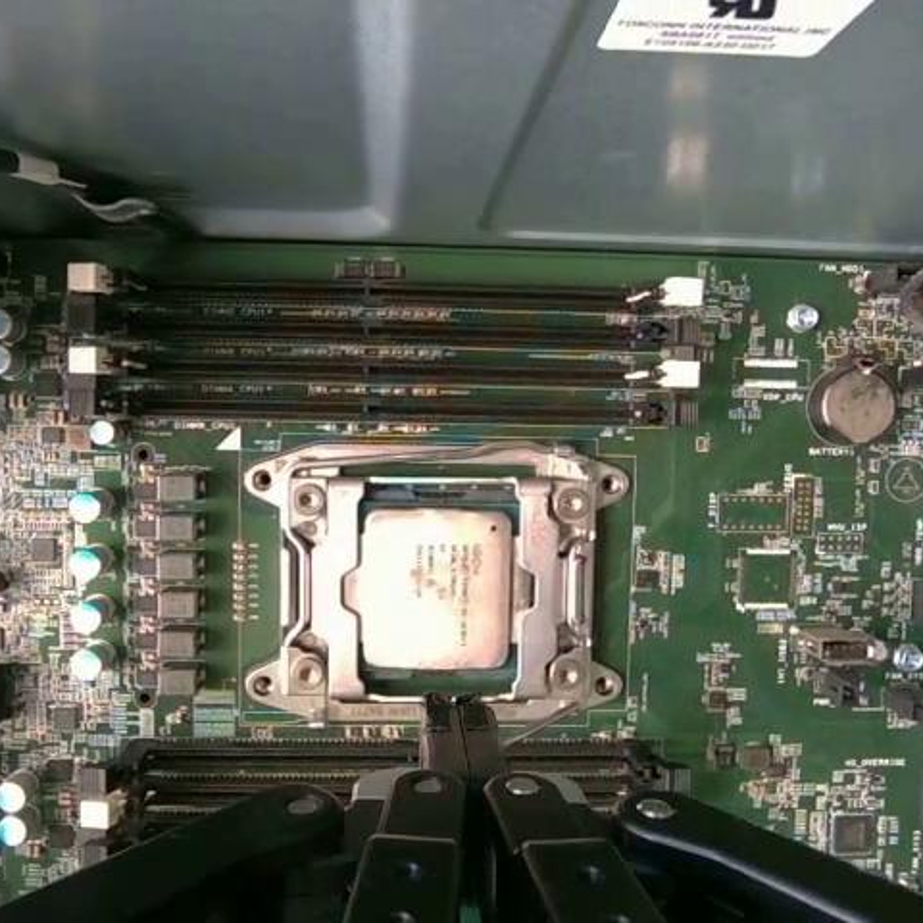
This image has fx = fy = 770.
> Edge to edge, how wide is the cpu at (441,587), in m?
0.044
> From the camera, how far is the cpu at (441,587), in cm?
20.2
